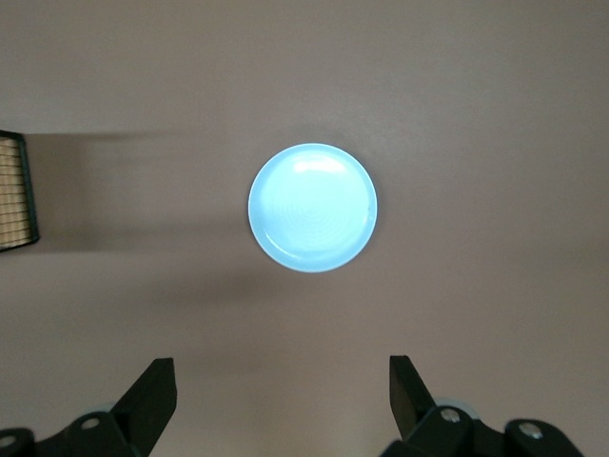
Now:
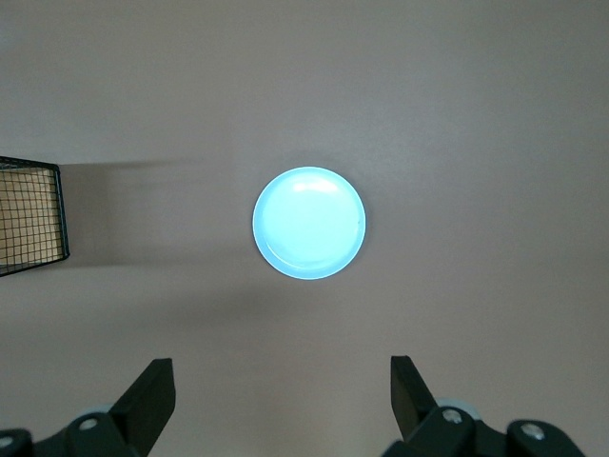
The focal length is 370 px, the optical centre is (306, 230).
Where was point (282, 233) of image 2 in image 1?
[281, 219]
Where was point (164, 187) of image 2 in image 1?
[147, 162]
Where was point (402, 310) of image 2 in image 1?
[414, 308]
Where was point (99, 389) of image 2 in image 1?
[76, 386]
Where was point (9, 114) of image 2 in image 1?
out of view
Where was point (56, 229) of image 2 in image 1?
[22, 209]
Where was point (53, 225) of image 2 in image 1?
[19, 204]
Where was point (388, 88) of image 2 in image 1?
[409, 53]
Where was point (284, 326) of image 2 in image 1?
[282, 322]
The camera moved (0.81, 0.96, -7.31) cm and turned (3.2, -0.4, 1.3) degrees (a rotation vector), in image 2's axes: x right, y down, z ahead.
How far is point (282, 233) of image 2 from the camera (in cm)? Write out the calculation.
In image 1: (281, 219)
Lens distortion: small
Without the rotation = (281, 219) rotated by (-3.2, 0.4, -1.3) degrees = (284, 240)
Shift in y = 240 - 233 = 7 px, too small to triangulate
Estimated depth ≈ 61.2 cm
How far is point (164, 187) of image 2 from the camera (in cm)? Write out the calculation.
In image 1: (147, 162)
Lens distortion: small
Without the rotation = (147, 162) rotated by (-3.2, 0.4, -1.3) degrees = (150, 187)
Shift in x = 150 - 164 = -14 px
Pixels from centre = 150 - 306 = -156 px
Depth = (focal length · move right - pixels from centre · move ahead) / shift = (370 · 0.81 - (-156) · (-7.31)) / (-14) = (299.7 - 1140.36) / (-14) = -840.66 / (-14) = 60.0 cm
